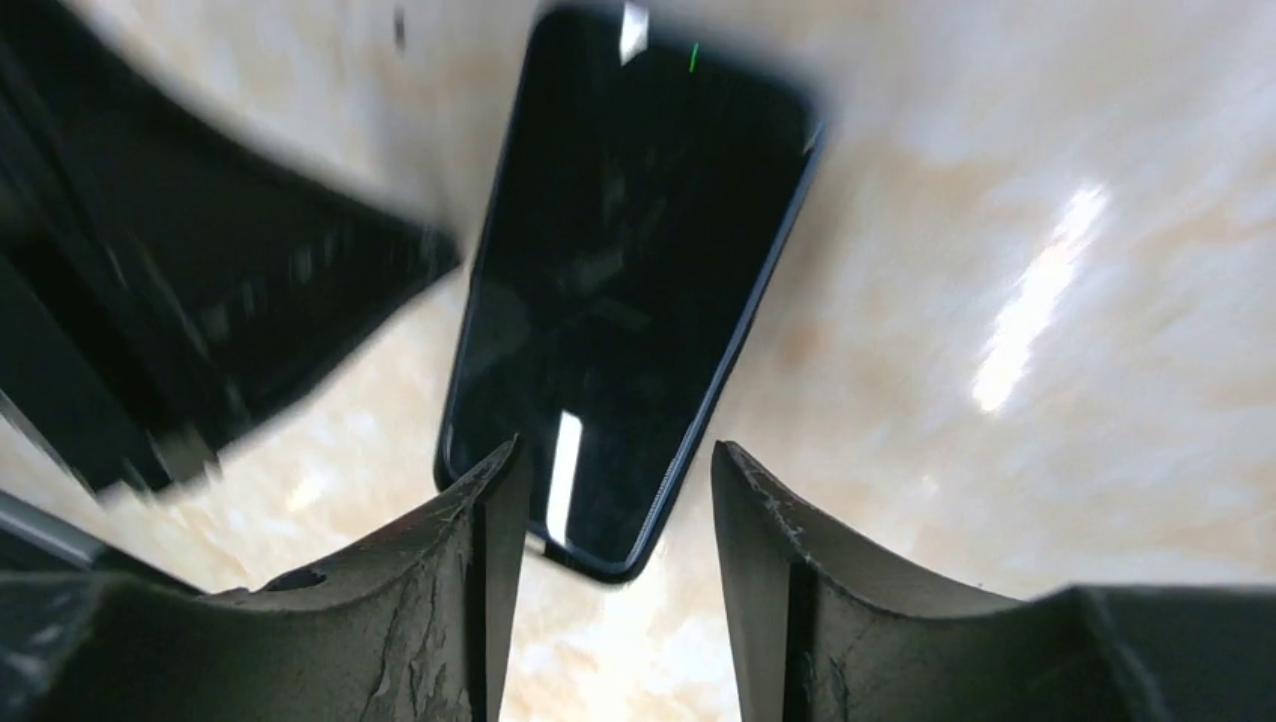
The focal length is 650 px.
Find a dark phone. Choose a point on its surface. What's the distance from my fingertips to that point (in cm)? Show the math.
Where the fingertips would meet: at (621, 455), depth: about 14.9 cm
Dark phone: at (632, 271), depth: about 17.5 cm
Ahead = object depth - fingertip depth = 17.5 - 14.9 = 2.6 cm
Right of the fingertips: about 0.2 cm
Down from the fingertips: about -4.6 cm
Total distance = sqrt(ahead^2 + right^2 + down^2) = sqrt(2.6^2 + 0.2^2 + (-4.6)^2) = 5.3 cm
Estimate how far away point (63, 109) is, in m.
0.10
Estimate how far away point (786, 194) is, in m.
0.16
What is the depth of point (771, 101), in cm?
15.3
